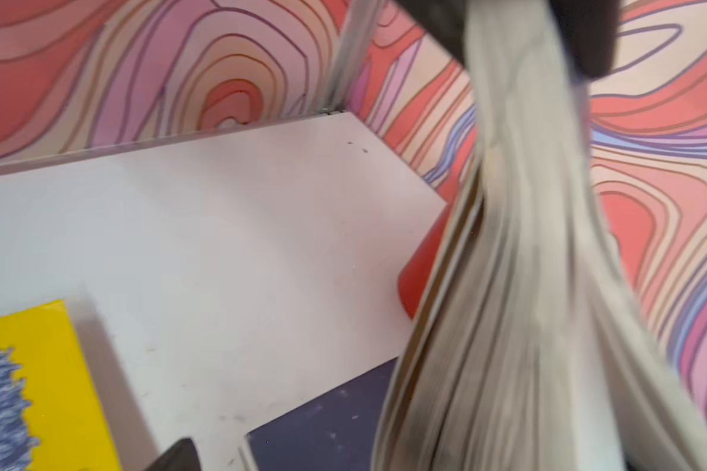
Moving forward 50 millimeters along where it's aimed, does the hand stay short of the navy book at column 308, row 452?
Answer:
yep
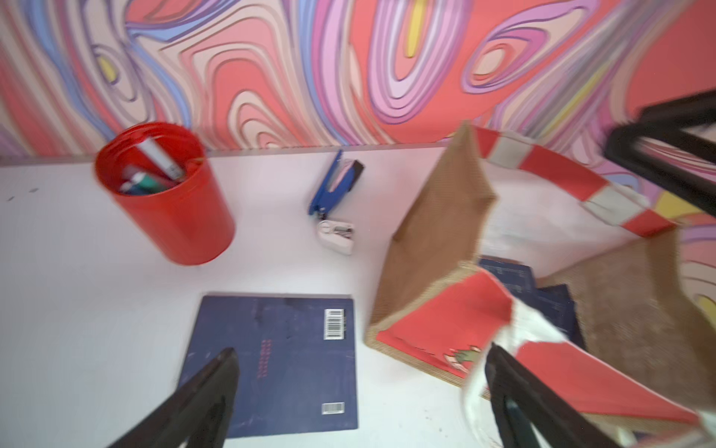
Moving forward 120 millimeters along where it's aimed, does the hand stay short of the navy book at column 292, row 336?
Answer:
yep
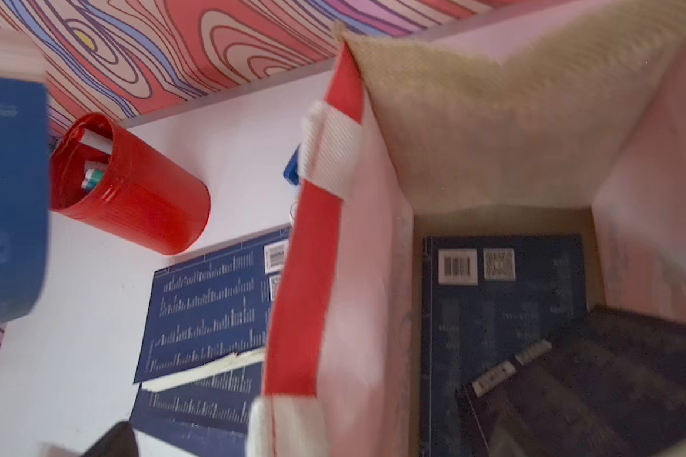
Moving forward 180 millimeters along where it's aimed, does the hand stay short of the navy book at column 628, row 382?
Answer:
nope
